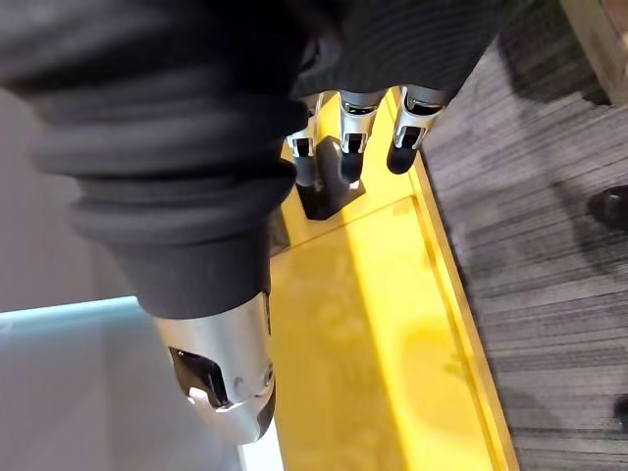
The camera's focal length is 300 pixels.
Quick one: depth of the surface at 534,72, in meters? approx. 0.544 meters
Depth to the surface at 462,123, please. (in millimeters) approx. 626 millimeters
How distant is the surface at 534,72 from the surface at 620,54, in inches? approx. 8.9 inches
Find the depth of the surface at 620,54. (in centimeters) approx. 34.2 centimeters
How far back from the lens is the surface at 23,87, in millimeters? approx. 42 millimeters
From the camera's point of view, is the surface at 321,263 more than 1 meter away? nope
